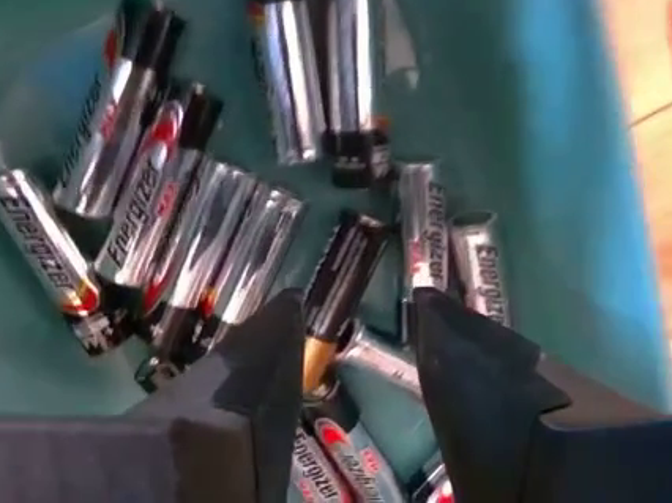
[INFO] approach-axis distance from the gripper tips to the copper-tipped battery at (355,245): 18 mm
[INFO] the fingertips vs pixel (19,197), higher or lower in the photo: lower
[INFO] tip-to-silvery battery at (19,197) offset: left: 78 mm, up: 21 mm and forward: 13 mm
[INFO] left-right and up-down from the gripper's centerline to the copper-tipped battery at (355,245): left: 1 mm and up: 8 mm
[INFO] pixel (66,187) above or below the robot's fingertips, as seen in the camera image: above
